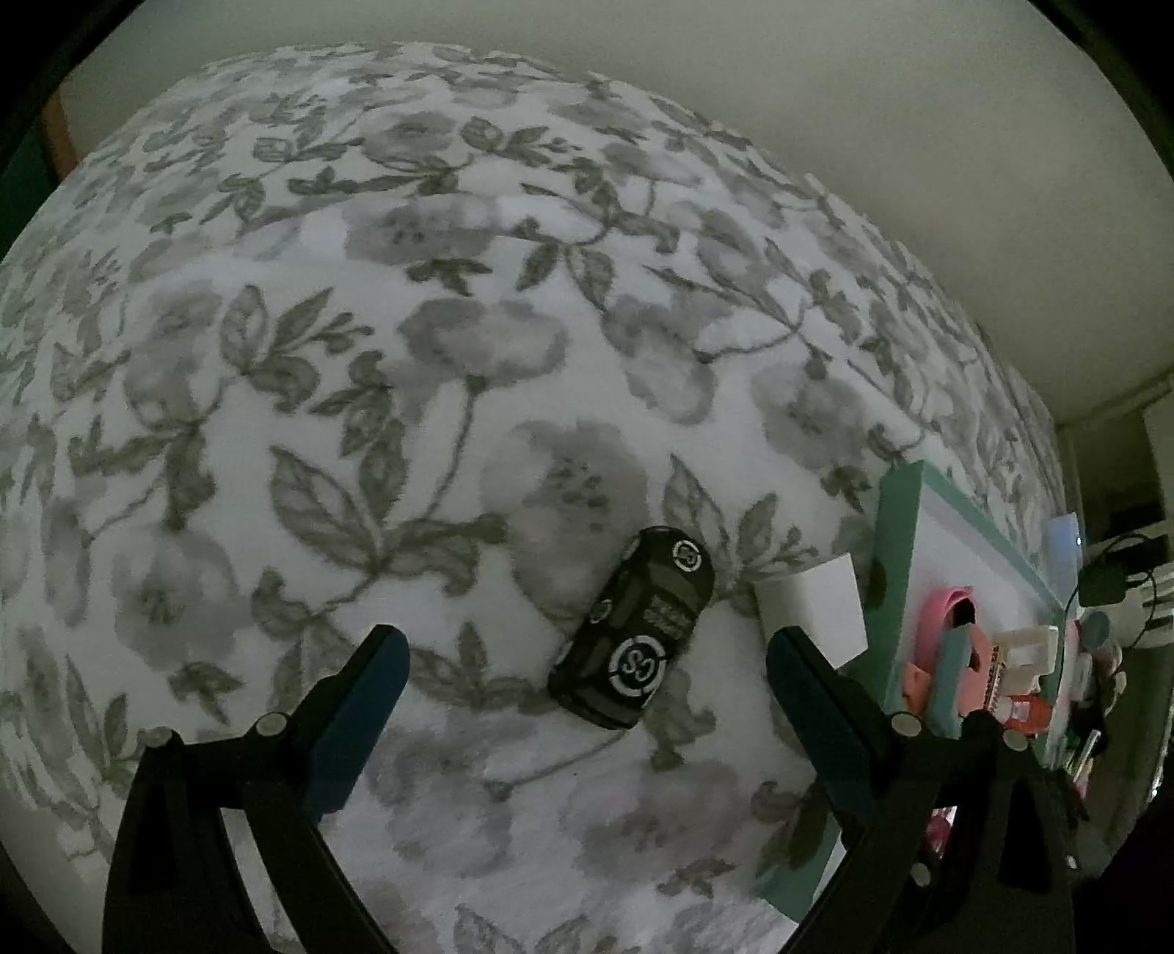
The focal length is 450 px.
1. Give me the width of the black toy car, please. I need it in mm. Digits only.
32
